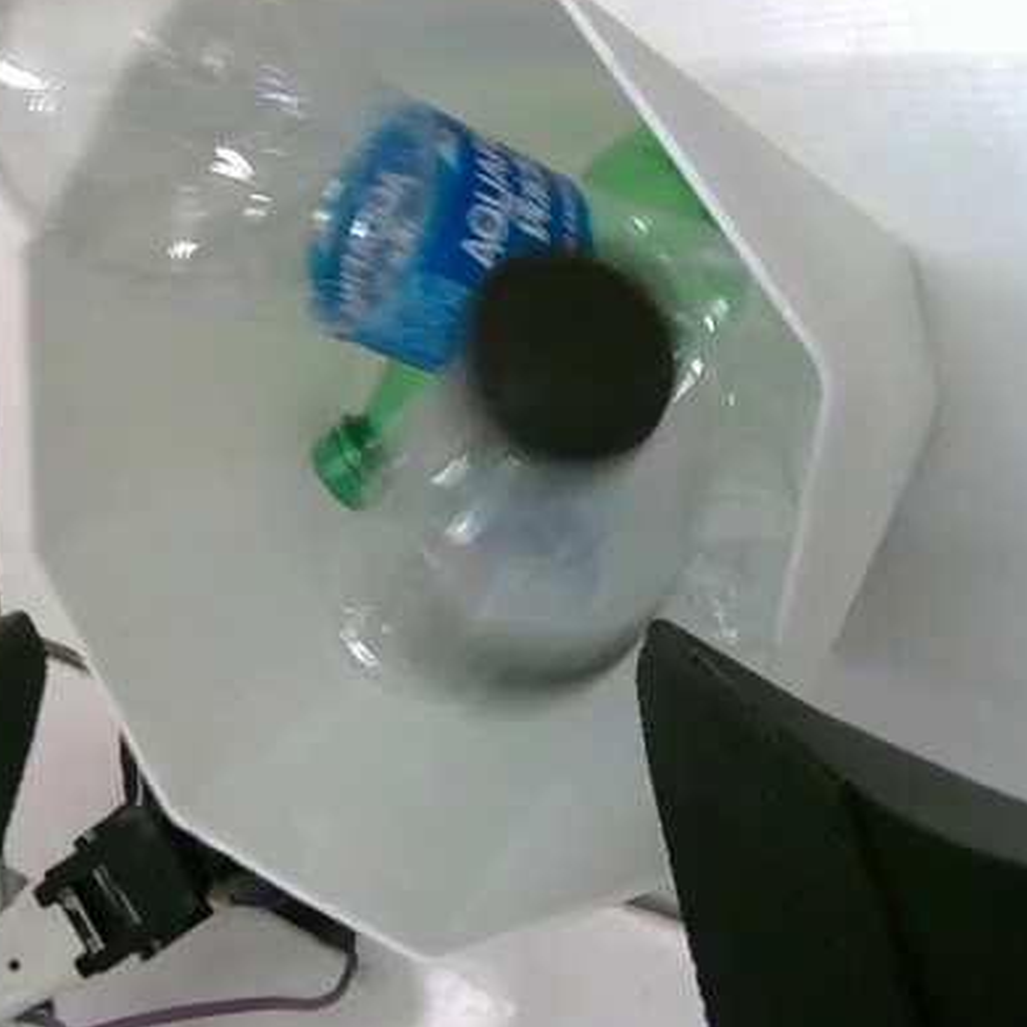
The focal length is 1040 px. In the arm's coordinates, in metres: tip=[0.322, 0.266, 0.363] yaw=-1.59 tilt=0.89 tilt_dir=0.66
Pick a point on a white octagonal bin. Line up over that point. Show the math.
White octagonal bin: pixel (443, 820)
Spot straight below the gripper: (894, 413)
Offset right in the image: about -0.063 m
Offset up in the image: about -0.104 m
Image right, in the arm's axes = (cos(yaw), sin(yaw)) = (cos(-1.59), sin(-1.59)) = (-0.019, -1.000)
Image up, in the arm's axes = (-sin(yaw), cos(yaw)) = (1.000, -0.019)
Move = offset right * image right + offset up * image up = -0.063 * (-0.019, -1.000) + (-0.104) * (1.000, -0.019) = (-0.103, 0.065) m
New position = tip + move = (0.322, 0.266) + (-0.103, 0.065) = (0.219, 0.331) m
Length of the move = sqrt((-0.103)^2 + 0.065^2) = 0.122 m
Already lined up (within 0.02 m)? 0.122 >= 0.02, so no
